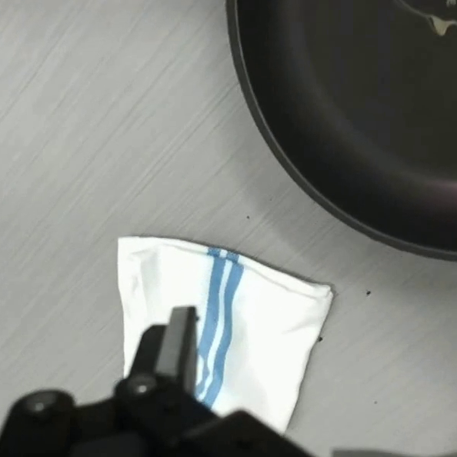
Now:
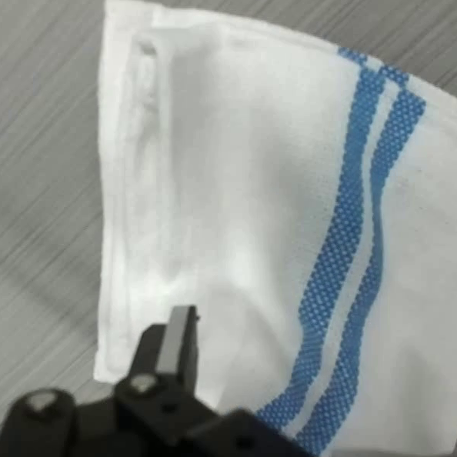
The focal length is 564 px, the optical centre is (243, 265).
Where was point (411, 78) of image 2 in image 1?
[240, 256]
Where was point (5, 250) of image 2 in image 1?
[80, 329]
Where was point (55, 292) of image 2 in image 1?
[103, 346]
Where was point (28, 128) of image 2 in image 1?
[88, 280]
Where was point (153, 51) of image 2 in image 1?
[132, 260]
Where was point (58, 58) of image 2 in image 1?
[98, 254]
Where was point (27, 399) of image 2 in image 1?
on the gripper
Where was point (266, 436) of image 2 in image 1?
on the gripper
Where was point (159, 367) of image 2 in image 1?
on the gripper
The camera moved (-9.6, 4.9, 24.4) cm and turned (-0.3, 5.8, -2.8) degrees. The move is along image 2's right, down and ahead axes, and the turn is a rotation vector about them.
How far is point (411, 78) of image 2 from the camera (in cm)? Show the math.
In image 1: (240, 256)
Lens distortion: small
With the camera's turn undone = (240, 256) rotated by (0.3, -5.8, 2.8) degrees = (183, 251)
Parallax in x = 183 − 411 = -228 px
Pixels from centre = 183 − 243 = -60 px
Depth = (focal length × move right − pixels from centre × move ahead) ÷ parallax = (564 × (-9.6) − (-60) × 24.4) ÷ (-228) = (-5414.4 − (-1464)) ÷ (-228) = -3950.4 ÷ (-228) = 17.3 cm
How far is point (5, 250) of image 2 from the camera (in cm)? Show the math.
In image 1: (80, 329)
Lens distortion: small
With the camera's turn undone = (80, 329) rotated by (0.3, -5.8, 2.8) degrees = (13, 318)
Parallax in y = 318 − 250 = 68 px
Pixels from centre = 318 − 265 = 53 px
Depth = (focal length × move down − pixels from centre × move ahead) ÷ parallax = (564 × 4.9 − 53 × 24.4) ÷ 68 = (2763.6 − 1293.2) ÷ 68 = 1470.4 ÷ 68 = 21.6 cm
